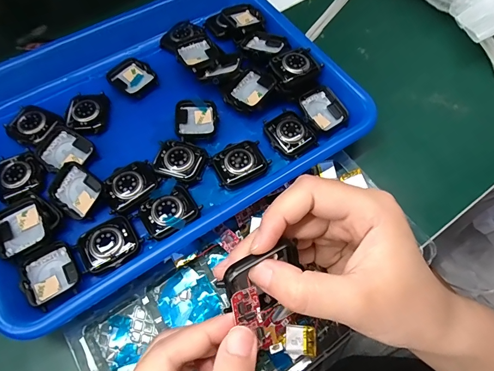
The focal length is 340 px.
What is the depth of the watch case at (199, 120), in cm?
31.1
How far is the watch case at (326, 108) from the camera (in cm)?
31.5
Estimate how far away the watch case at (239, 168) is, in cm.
29.0
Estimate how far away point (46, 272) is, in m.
0.243
